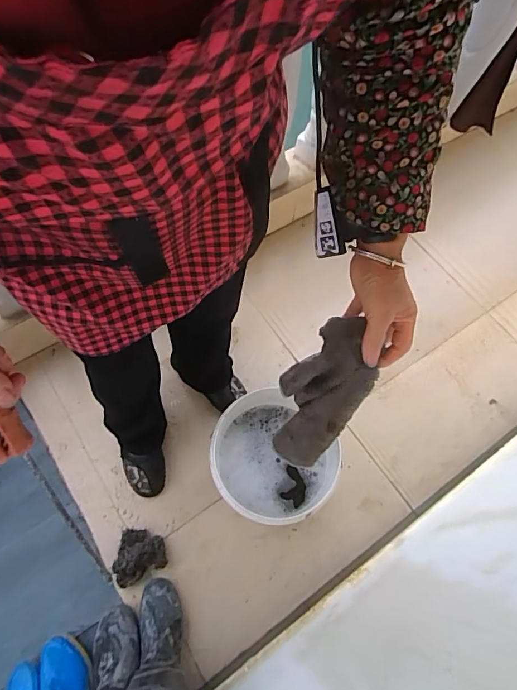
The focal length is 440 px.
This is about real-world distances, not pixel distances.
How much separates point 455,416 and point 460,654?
870 mm

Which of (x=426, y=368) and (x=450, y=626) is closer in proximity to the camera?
(x=450, y=626)

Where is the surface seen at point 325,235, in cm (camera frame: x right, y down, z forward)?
(6.9, -11.3, 45.5)

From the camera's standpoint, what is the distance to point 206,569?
1067mm

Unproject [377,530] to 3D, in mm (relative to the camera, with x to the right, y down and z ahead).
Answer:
(294, 457, 1116)

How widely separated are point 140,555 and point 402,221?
923mm

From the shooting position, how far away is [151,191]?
0.256 metres

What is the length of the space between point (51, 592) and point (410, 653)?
84.2 centimetres

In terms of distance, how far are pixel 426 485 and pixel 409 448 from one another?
0.338ft

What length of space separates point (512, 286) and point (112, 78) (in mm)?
1615

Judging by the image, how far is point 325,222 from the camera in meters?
0.449

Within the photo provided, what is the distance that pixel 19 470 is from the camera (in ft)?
3.678

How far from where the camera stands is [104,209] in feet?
0.908

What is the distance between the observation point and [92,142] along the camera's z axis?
0.629 ft

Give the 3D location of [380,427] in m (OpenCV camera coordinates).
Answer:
(0.340, 0.230, 1.253)

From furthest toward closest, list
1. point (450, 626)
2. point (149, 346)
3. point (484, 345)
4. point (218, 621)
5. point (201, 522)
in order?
point (484, 345)
point (201, 522)
point (218, 621)
point (149, 346)
point (450, 626)

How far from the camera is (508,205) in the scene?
1719 millimetres

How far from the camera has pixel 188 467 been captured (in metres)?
1.135

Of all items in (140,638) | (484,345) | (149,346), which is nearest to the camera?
(149,346)

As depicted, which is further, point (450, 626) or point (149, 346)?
point (149, 346)

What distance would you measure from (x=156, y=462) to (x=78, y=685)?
17.72 inches

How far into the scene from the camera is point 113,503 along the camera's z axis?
3.563ft

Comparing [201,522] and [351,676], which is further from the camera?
[201,522]
